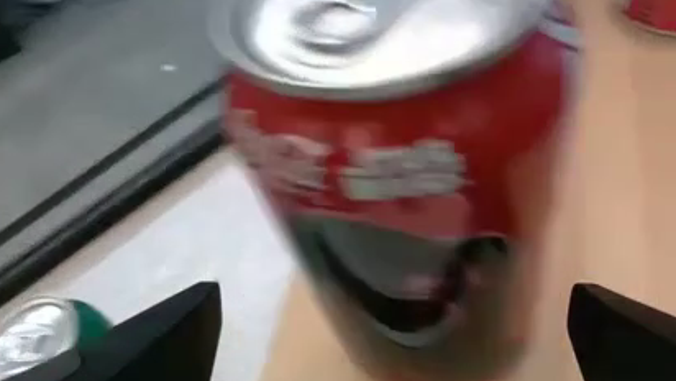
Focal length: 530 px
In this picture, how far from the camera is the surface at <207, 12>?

88.9 inches

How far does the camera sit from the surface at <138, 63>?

83.6 inches

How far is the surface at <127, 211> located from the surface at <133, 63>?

73.9 inches

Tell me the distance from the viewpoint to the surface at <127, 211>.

17.6 inches

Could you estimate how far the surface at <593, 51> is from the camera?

9.6 inches

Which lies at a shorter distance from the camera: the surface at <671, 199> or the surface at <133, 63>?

The surface at <671, 199>

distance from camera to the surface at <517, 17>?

3.1 inches

